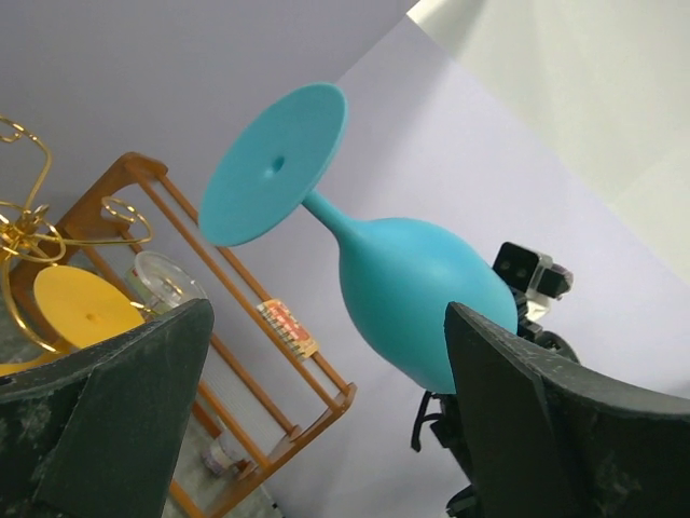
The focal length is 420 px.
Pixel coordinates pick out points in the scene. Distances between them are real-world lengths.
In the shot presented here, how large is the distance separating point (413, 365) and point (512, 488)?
126mm

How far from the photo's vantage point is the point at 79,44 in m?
0.589

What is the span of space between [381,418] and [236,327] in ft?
1.207

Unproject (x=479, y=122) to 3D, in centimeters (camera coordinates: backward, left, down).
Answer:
(-88.8, -28.6, -29.4)

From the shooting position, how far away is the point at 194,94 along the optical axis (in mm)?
768

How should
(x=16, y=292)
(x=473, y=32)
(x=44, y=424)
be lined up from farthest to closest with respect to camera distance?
1. (x=473, y=32)
2. (x=16, y=292)
3. (x=44, y=424)

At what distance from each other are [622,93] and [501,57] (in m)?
0.260

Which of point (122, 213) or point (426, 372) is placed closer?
point (426, 372)

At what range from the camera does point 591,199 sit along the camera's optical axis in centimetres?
82.7

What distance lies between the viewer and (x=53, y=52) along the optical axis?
57.7cm

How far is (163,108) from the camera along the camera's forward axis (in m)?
0.750

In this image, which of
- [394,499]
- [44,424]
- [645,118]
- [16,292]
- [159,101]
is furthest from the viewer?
[645,118]

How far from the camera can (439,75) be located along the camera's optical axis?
0.917 metres

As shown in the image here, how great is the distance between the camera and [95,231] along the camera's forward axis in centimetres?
68.4

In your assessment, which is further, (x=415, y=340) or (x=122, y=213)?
(x=122, y=213)

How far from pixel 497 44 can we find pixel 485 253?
483mm

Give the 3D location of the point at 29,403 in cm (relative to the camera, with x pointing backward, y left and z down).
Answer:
(-6.5, 4.9, 2.2)

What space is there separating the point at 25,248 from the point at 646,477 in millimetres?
360

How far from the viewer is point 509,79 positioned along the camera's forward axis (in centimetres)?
92.7

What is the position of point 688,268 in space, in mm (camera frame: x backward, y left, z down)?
(-812, -670, 12)

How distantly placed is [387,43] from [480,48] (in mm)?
210

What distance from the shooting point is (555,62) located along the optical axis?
0.909 m

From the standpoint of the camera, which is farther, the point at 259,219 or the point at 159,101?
the point at 159,101
